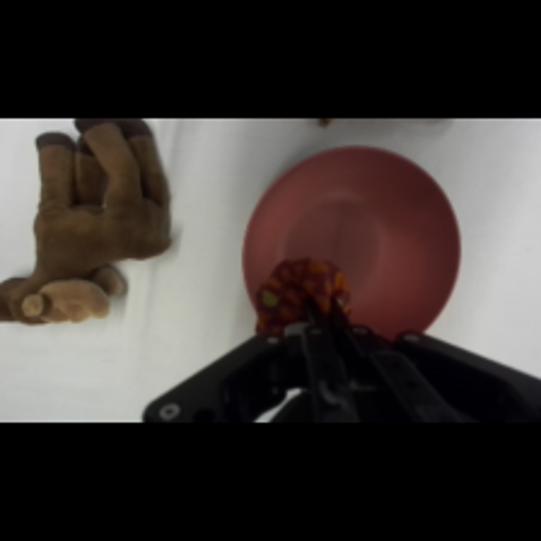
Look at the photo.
1. distance from the surface at x=3, y=298 to the red ball at x=303, y=291 in m? Just the number.
0.277
2. Estimate depth: the surface at x=3, y=298. Report lengths in m. Just the number.
0.260
3. Could you estimate how far the red ball at x=303, y=291 is from the camera in m? Just the number.
0.153
4. Which one is less deep in the scene, the surface at x=240, y=235 or the surface at x=78, y=218?
surface at x=78, y=218
